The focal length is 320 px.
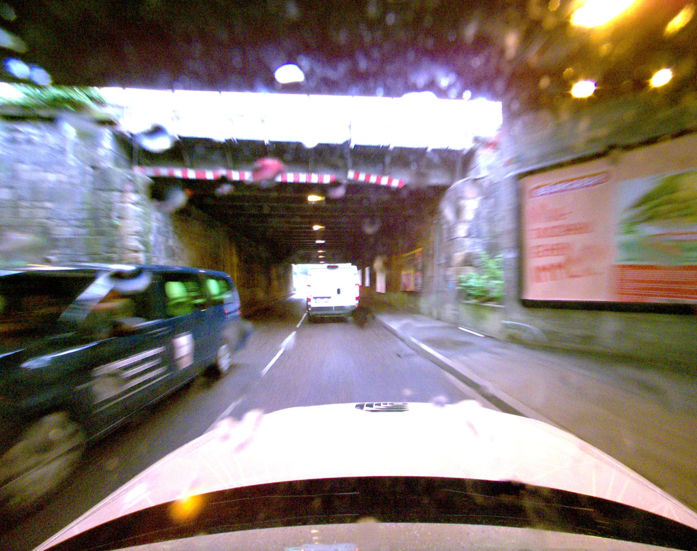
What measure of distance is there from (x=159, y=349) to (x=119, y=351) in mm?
585

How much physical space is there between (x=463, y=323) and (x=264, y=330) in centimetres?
662

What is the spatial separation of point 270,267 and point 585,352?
26277 millimetres

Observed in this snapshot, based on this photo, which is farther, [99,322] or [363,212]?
[363,212]

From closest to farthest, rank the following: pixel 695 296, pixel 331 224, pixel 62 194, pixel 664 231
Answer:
pixel 695 296 < pixel 664 231 < pixel 62 194 < pixel 331 224

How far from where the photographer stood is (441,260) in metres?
10.9

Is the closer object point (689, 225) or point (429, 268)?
point (689, 225)

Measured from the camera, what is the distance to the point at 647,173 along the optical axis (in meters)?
4.93

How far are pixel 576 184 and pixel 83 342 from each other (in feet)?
24.6

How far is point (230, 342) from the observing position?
606cm

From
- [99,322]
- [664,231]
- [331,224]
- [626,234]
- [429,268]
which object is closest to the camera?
[99,322]

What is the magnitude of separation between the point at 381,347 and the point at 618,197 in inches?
216

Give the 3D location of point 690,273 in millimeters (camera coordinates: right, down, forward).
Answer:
(5260, -33, 4522)

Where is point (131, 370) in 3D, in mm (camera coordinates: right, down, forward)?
(-2103, 916, 3372)

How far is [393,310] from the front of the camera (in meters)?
15.5

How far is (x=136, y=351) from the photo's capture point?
3432 mm

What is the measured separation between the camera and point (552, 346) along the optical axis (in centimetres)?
612

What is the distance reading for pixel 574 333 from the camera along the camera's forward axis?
19.1ft

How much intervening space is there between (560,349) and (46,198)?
40.9ft

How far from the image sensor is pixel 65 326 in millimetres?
2857

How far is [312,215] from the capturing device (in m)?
15.0

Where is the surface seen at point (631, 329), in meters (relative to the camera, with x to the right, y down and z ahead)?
(4.86, 0.90, 5.11)
